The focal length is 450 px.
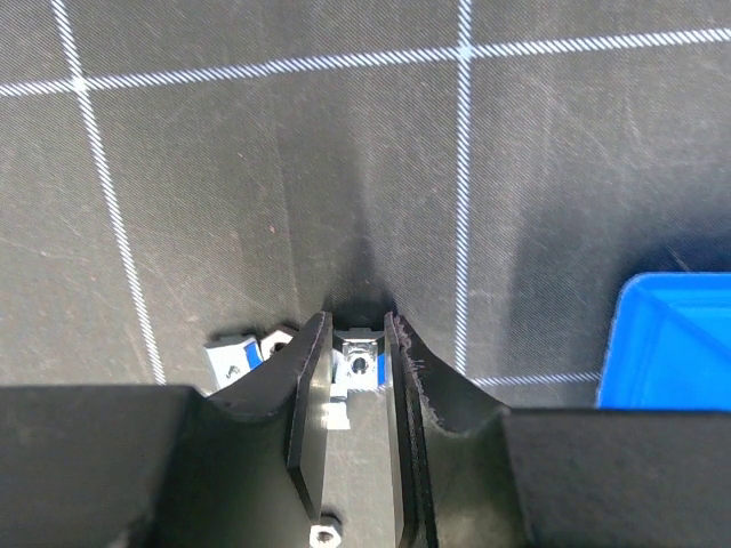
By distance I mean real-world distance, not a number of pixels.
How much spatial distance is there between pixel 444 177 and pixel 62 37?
0.11 m

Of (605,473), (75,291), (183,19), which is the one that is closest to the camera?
(605,473)

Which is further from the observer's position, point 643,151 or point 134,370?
point 134,370

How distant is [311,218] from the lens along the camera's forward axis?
0.455ft

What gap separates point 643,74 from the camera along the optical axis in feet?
0.40

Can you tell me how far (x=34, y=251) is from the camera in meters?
0.14

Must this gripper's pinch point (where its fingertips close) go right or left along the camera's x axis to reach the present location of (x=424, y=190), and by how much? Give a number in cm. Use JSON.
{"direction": "right", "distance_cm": 2.0}

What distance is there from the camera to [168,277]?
14.7 centimetres

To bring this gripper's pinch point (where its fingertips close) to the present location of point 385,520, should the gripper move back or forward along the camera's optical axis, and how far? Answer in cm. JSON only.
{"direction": "forward", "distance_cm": 3.6}

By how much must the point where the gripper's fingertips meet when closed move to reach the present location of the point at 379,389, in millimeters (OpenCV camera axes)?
(7, 24, 13)

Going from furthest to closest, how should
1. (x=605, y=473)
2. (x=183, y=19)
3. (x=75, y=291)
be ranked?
(x=75, y=291) > (x=183, y=19) > (x=605, y=473)

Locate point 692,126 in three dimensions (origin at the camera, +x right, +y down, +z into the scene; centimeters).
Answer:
(9.4, -4.2, 12.8)

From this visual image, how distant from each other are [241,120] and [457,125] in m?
0.06

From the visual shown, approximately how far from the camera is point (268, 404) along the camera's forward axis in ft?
0.24

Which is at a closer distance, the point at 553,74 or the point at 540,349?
the point at 553,74

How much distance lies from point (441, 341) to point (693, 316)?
0.243 feet

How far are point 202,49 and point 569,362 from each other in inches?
6.02

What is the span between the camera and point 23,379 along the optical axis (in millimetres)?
162

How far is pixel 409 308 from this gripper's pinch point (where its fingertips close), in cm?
1.8

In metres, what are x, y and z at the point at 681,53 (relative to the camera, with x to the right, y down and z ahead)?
(0.086, -0.060, 0.121)

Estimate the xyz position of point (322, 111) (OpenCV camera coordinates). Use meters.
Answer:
(-0.013, -0.046, 0.127)

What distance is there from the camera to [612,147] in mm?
130

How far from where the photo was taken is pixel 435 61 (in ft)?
0.40

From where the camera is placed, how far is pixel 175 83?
0.12 meters

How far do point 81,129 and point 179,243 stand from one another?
0.04 meters

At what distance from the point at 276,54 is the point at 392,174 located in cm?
4.6
